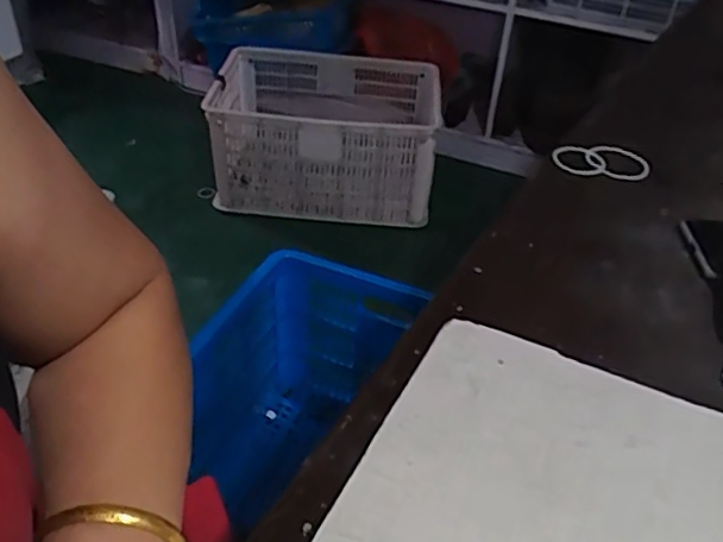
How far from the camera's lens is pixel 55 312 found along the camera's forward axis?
0.289 m

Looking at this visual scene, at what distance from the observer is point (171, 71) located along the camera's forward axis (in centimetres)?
216.3

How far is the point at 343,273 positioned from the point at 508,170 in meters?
0.929

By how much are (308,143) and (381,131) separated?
0.585ft

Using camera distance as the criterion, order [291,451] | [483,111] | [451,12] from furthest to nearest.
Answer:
1. [483,111]
2. [451,12]
3. [291,451]

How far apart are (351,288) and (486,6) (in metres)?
0.862

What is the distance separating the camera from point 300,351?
3.902ft

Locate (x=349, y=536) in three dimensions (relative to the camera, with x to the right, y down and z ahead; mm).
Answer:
(-6, 128, 325)

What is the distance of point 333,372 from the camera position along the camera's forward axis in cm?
125.7

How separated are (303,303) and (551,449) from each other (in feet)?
2.799

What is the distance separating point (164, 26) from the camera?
2046 millimetres

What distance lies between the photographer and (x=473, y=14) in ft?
5.473

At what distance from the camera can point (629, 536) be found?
1.065 feet

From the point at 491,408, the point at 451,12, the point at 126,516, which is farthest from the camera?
the point at 451,12

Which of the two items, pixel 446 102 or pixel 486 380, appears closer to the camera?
pixel 486 380

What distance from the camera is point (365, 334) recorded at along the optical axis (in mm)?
1185

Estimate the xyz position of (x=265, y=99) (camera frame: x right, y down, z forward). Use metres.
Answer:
(-0.266, -0.478, 1.869)

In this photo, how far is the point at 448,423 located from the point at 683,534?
0.127 meters

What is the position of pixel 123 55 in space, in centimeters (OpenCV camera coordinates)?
(-77.8, -70.4, 219.3)

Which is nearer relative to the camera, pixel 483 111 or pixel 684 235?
pixel 684 235

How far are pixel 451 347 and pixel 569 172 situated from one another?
0.278 meters

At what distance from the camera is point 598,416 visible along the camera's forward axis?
386 mm

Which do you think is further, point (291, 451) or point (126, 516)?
point (291, 451)
